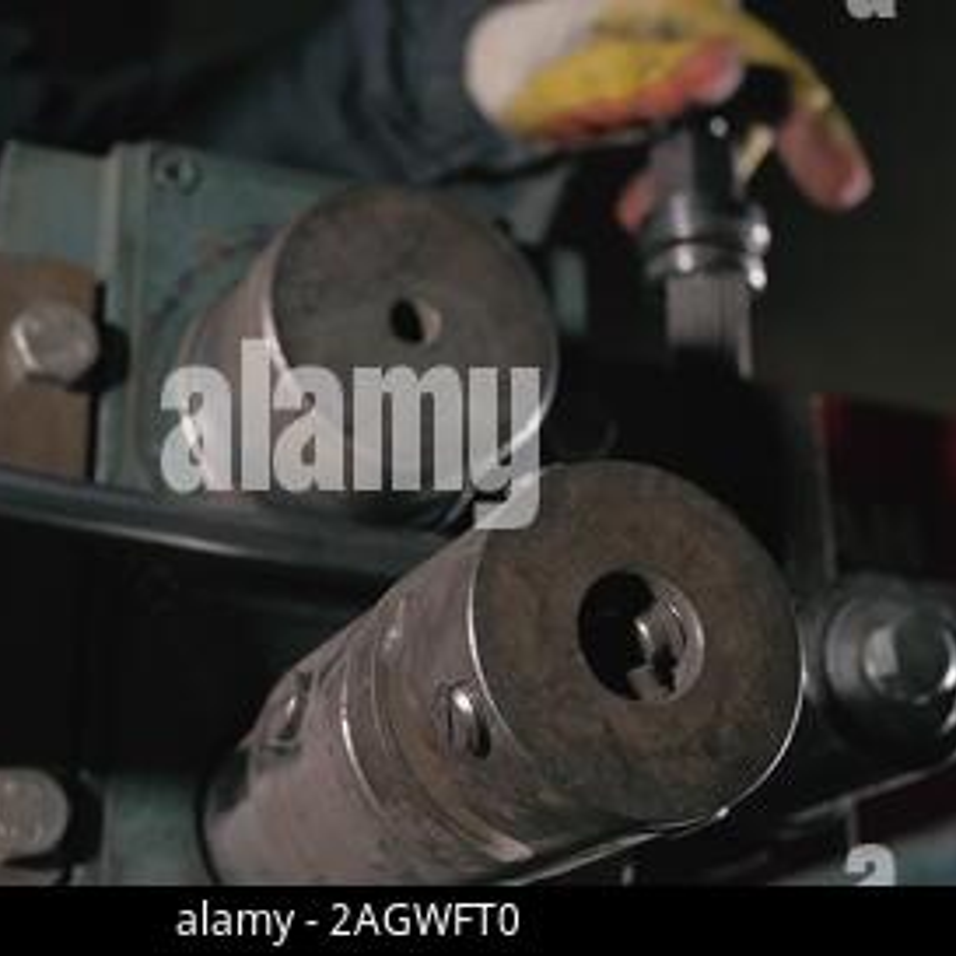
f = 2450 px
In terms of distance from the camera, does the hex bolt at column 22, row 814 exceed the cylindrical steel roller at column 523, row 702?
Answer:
yes
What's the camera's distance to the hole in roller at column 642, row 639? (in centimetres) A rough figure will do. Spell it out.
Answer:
sixty-five centimetres
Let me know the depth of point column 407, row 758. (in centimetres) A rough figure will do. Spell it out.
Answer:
sixty-six centimetres
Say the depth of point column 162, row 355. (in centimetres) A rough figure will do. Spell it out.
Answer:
eighty-eight centimetres
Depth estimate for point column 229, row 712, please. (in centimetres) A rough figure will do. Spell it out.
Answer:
eighty-five centimetres
